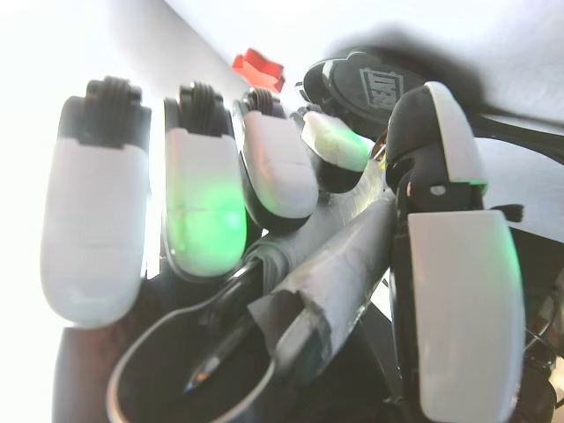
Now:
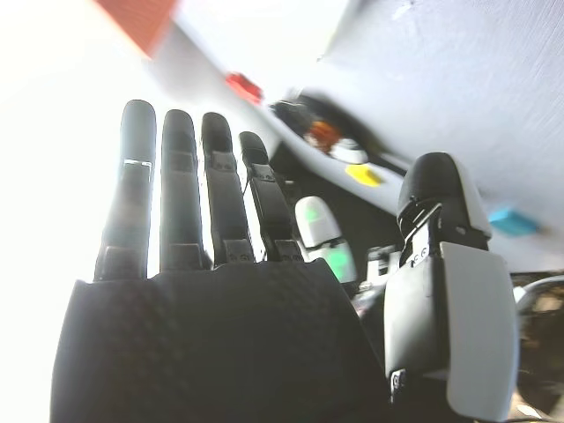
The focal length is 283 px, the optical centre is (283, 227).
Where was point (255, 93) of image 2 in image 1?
[274, 74]
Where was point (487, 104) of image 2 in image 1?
out of view
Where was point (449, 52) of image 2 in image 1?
out of view
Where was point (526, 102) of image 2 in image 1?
out of view
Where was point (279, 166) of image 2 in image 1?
hidden
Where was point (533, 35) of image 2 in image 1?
out of view
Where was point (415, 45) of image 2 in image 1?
out of view
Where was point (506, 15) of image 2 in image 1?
out of view
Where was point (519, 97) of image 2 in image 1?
out of view
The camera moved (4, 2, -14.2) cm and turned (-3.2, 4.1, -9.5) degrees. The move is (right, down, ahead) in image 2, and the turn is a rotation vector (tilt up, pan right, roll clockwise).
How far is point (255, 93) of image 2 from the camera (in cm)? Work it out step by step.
In image 1: (274, 74)
Lens distortion: small
Without the rotation = (274, 74) rotated by (3.2, -4.1, 9.5) degrees = (281, 52)
Parallax in y = 52 - 93 = -41 px
Pixels from centre = 52 - 227 = -175 px
Depth = (focal length * move down - pixels from centre * move ahead) / parallax = (283 * 2 - (-175) * (-14.2)) / (-41) = (566 - 2485) / (-41) = -1919 / (-41) = 46.8 cm
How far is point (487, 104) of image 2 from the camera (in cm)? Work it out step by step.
In image 1: out of view, so can't triangulate
Depth by eye: about 19.2 cm
